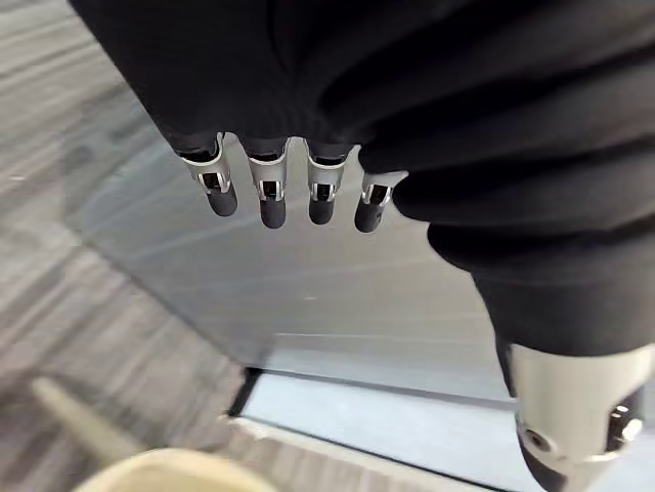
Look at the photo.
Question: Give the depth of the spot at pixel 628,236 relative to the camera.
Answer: 6.4 centimetres

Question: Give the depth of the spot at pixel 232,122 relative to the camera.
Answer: 8.7 centimetres

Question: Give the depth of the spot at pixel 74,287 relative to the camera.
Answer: 80.1 centimetres

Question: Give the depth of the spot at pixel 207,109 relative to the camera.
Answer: 8.3 centimetres

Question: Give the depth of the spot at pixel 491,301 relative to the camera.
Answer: 10.0 centimetres

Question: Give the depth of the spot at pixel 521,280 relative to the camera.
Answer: 7.6 centimetres

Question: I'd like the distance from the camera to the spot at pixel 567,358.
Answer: 11.1 centimetres

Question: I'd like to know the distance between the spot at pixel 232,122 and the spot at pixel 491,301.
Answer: 9.6 centimetres

